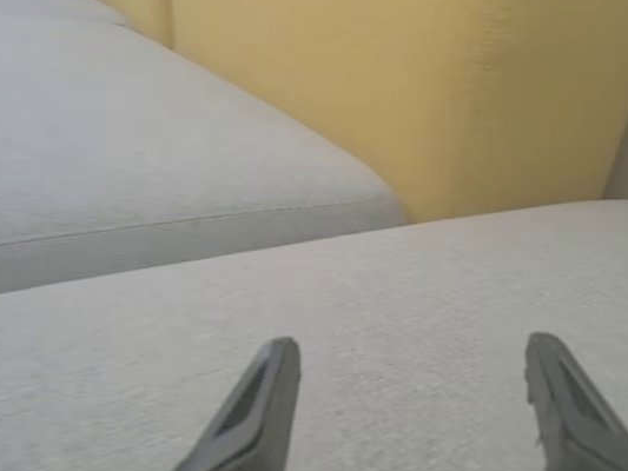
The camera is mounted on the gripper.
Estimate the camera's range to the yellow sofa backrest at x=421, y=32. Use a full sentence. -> The depth of the yellow sofa backrest at x=421, y=32 is 26.4 inches.
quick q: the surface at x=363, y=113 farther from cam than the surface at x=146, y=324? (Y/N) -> Y
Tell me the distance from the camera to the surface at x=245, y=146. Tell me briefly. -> The surface at x=245, y=146 sits 26.0 inches from the camera.
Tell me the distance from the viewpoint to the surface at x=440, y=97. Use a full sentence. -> The surface at x=440, y=97 lies at roughly 25.8 inches from the camera.
